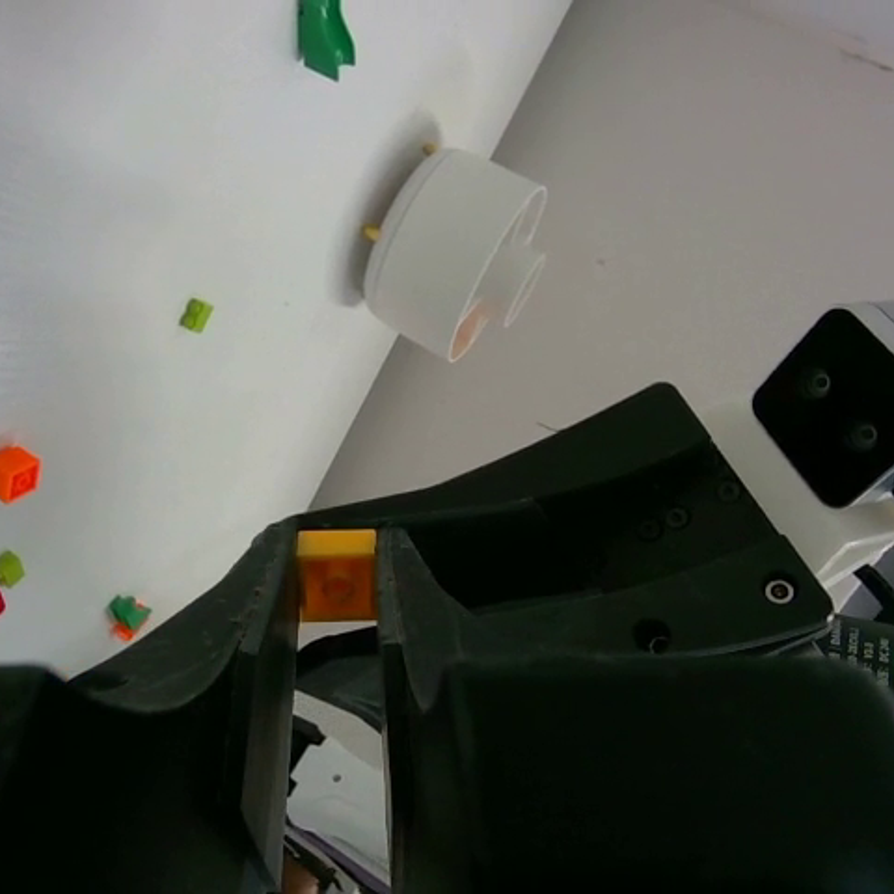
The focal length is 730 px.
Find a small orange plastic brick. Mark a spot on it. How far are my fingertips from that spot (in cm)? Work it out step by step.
Where the fingertips would meet: pixel (336, 538), depth: about 14.9 cm
Small orange plastic brick: pixel (336, 559), depth: about 14.4 cm
Ahead = object depth - fingertip depth = 14.4 - 14.9 = -0.5 cm
Right of the fingertips: about 0.0 cm
Down from the fingertips: about 0.3 cm
Straight-line distance = sqrt(ahead^2 + right^2 + down^2) = sqrt((-0.5)^2 + 0.0^2 + 0.3^2) = 0.6 cm
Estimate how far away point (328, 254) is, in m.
0.495
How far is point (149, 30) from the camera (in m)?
0.246
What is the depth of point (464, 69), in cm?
54.4
